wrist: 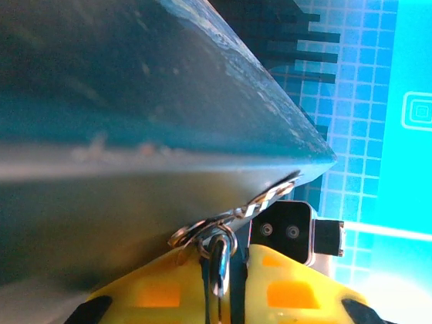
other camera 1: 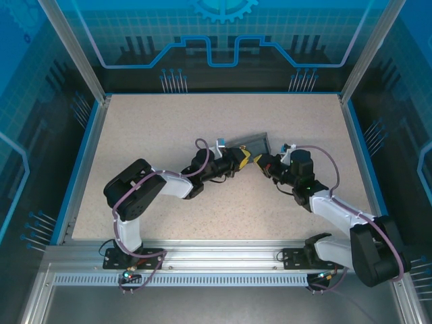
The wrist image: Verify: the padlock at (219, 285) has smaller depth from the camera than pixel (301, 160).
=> yes
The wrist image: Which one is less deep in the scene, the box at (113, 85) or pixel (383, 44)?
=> the box at (113, 85)
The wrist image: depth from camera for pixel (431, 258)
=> approximately 57.2 centimeters
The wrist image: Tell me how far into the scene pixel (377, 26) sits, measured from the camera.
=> approximately 59.9 centimeters
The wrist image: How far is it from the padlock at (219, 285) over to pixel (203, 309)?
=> approximately 0.7 centimeters
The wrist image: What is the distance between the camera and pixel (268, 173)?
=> approximately 7.9 centimeters
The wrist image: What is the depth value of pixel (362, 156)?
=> approximately 59.5 centimeters
